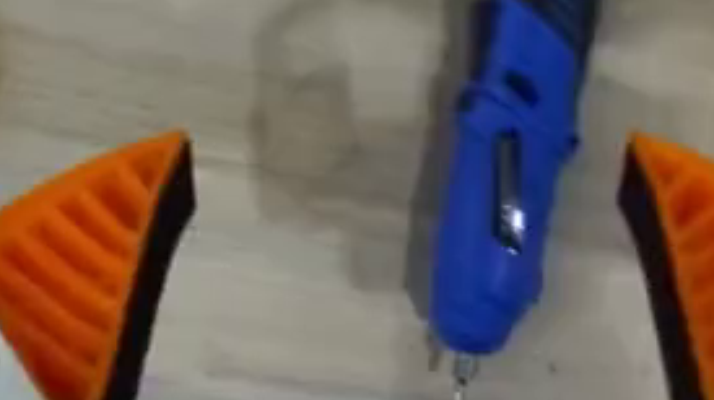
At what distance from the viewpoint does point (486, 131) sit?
0.387 metres

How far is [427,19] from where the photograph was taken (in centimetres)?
41.8

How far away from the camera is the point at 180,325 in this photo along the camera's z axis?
43.6cm

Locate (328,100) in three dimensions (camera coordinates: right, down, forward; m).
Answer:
(-0.013, -0.045, 0.422)

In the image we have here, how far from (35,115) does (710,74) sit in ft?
0.995

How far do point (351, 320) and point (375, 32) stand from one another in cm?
13.1

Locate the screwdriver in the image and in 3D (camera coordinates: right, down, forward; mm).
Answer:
(520, 112), at (67, -36, 385)

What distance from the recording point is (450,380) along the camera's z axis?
44.7 cm

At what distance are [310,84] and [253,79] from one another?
2.5 centimetres

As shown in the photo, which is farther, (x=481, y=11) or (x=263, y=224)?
(x=263, y=224)

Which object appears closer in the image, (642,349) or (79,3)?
(79,3)

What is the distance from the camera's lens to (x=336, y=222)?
1.414 ft

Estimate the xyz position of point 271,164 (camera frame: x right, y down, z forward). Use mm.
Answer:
(-38, -16, 425)

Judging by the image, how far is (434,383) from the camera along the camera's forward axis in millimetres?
446

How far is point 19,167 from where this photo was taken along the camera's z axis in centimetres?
42.0

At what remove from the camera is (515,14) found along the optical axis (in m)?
0.385

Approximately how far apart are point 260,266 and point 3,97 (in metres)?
0.134
